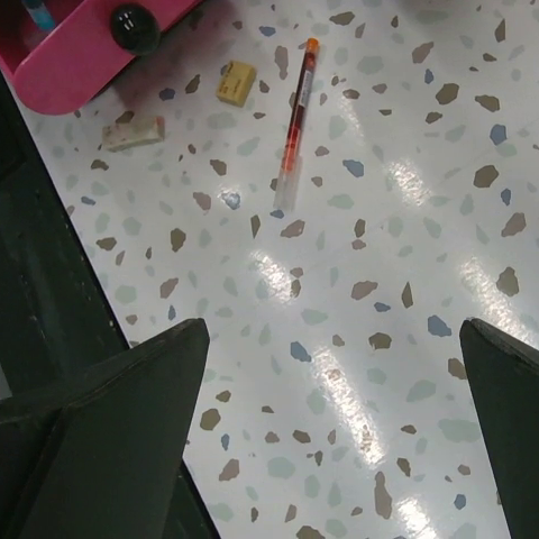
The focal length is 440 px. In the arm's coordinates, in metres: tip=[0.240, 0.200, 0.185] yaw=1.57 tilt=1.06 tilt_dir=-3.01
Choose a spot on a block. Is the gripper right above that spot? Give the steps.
Block: at (140, 131)
Going straight down, the gripper lands at: (388, 342)
Gap right in the image ≈ -0.205 m
Gap up in the image ≈ 0.177 m
Image right, in the arm's axes = (cos(yaw), sin(yaw)) = (cos(1.57), sin(1.57)) = (0.001, 1.000)
Image up, in the arm's axes = (-sin(yaw), cos(yaw)) = (-1.000, 0.001)
Move = gap right × image right + gap up × image up = -0.205 × (0.001, 1.000) + 0.177 × (-1.000, 0.001) = (-0.177, -0.205) m
Goal = tip + move = (0.240, 0.200) + (-0.177, -0.205) = (0.063, -0.005) m
Length of the move = √((-0.177)² + (-0.205)²) = 0.271 m
Lined up (within 0.02 m)? 0.271 ≥ 0.02, so no
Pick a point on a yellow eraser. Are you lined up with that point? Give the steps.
Yellow eraser: at (235, 84)
Going straight down, the gripper lands at: (388, 342)
Gap right in the image ≈ -0.118 m
Gap up in the image ≈ 0.207 m
Image right, in the arm's axes = (cos(yaw), sin(yaw)) = (cos(1.57), sin(1.57)) = (0.001, 1.000)
Image up, in the arm's axes = (-sin(yaw), cos(yaw)) = (-1.000, 0.001)
Move = gap right × image right + gap up × image up = -0.118 × (0.001, 1.000) + 0.207 × (-1.000, 0.001) = (-0.207, -0.118) m
Goal = tip + move = (0.240, 0.200) + (-0.207, -0.118) = (0.033, 0.082) m
Length of the move = √((-0.207)² + (-0.118)²) = 0.238 m
Lined up (within 0.02 m)? 0.238 ≥ 0.02, so no
